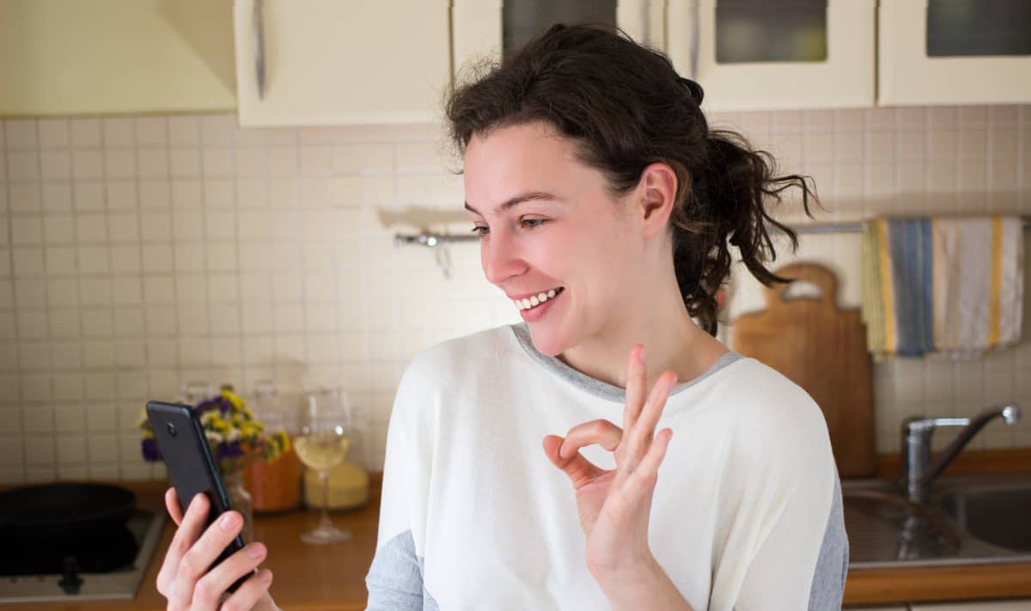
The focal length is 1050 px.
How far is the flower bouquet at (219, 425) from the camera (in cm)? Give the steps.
Endpoints: (138, 422), (289, 449)
Physical size ~ 29.2 cm
Size in the image = sqrt((289 - 138)**2 + (449 - 422)**2) = 153 px
Distance = focal length * physical size / size in the image = 1050 * 29.2 / 153 = 200.4 cm
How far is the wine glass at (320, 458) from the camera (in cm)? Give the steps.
Endpoints: (320, 389), (320, 544)
Physical size ~ 30.5 cm
Size in the image = 544 - 389 = 155 px
Distance = focal length * physical size / size in the image = 1050 * 30.5 / 155 = 206.6 cm
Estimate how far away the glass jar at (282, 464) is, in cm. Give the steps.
Endpoints: (271, 383), (271, 514)
Physical size ~ 27.2 cm
Size in the image = 514 - 383 = 131 px
Distance = focal length * physical size / size in the image = 1050 * 27.2 / 131 = 218.0 cm
